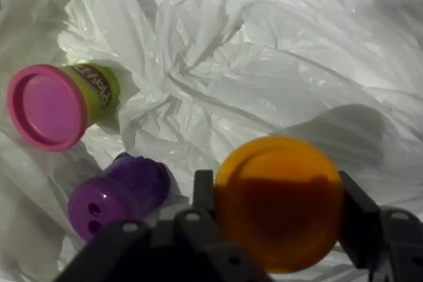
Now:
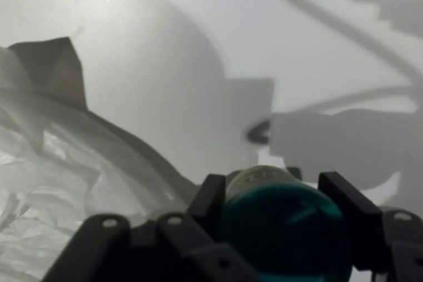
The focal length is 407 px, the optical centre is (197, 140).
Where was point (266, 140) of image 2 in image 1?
out of view
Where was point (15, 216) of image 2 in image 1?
[222, 39]
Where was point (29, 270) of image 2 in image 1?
[244, 105]
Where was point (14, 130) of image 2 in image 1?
out of view
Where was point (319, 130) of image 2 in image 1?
out of view
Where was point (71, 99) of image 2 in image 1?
out of view
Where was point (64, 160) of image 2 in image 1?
out of view
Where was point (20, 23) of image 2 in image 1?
out of view
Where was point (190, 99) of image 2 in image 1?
out of view
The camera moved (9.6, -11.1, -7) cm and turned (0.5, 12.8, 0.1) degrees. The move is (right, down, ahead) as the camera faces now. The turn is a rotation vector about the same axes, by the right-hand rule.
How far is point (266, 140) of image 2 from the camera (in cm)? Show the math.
Same point in image 1: out of view, so can't triangulate
Estimated depth ≈ 26.6 cm
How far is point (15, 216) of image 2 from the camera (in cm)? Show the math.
Same point in image 1: (222, 39)
Lens distortion: small
With the camera's turn undone = (222, 39) rotated by (-0.5, -12.8, -0.1) degrees = (130, 42)
Parallax in y = 42 - 216 = -174 px
Pixels from centre = 42 - 140 = -98 px
Depth = (focal length * move down - pixels from centre * move ahead) / parallax = (407 * (-11.1) - (-98) * (-7)) / (-174) = (-4517.7 - 686) / (-174) = -5203.7 / (-174) = 29.9 cm
